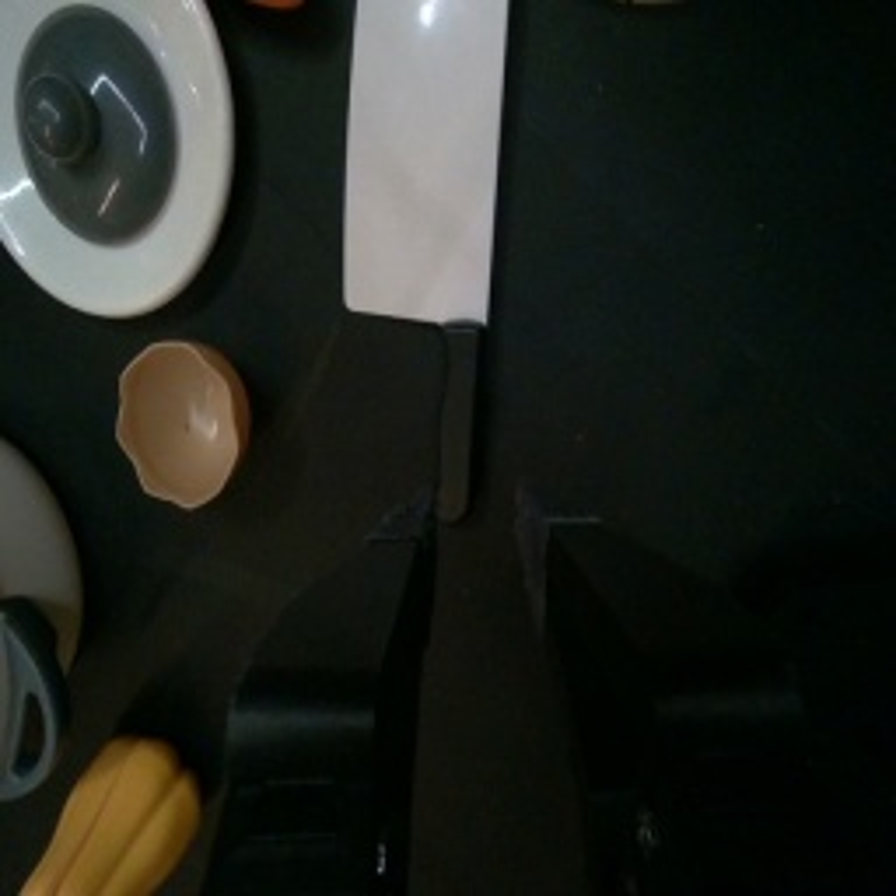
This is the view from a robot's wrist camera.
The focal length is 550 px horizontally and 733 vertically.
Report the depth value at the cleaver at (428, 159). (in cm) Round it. About 19 cm.
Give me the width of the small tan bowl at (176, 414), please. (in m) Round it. About 0.05 m.
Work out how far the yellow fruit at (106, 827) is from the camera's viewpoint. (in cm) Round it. About 21 cm.
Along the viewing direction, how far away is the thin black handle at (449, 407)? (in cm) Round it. About 20 cm.
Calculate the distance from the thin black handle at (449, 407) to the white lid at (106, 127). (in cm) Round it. About 14 cm.
